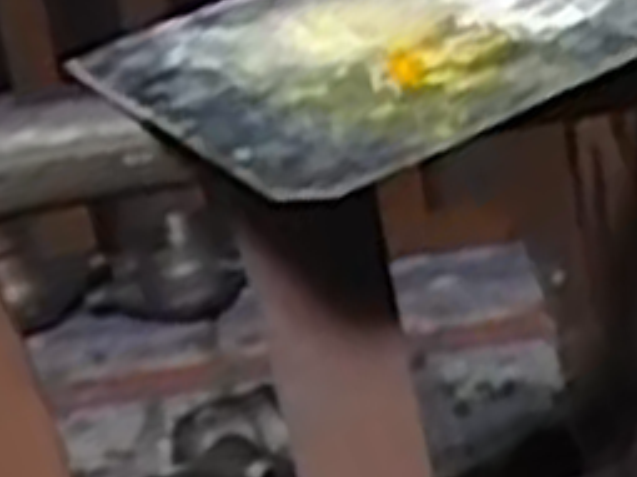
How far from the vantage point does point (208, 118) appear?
459mm

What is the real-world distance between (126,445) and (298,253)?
3.360 feet

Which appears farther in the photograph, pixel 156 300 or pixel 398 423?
pixel 156 300

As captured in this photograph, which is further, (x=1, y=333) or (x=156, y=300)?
(x=156, y=300)

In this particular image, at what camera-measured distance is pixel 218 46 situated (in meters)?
0.498

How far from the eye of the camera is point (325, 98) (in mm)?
460

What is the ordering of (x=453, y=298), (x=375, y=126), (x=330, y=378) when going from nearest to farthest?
(x=375, y=126) < (x=330, y=378) < (x=453, y=298)

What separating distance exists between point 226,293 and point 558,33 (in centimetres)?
118.3

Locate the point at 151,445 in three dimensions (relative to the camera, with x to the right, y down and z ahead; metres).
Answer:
(-0.131, 0.164, 1.485)

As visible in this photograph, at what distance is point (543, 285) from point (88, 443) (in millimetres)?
410

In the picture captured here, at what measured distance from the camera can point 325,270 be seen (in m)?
0.519

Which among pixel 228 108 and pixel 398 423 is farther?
pixel 398 423

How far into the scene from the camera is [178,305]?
5.356 ft

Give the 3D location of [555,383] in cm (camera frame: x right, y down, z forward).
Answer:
(18.9, 11.6, 146.4)

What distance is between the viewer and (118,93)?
48.2 cm

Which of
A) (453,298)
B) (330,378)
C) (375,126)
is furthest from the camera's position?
(453,298)

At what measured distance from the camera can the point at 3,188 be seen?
0.493 meters

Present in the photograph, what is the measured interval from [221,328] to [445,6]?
43.37 inches

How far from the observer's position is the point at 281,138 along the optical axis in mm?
445

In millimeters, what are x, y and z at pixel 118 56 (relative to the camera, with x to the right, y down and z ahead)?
(-52, -48, 496)

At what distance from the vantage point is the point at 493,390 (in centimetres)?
145.9

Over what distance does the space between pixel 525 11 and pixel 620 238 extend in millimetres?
650

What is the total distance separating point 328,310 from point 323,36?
8.0 centimetres
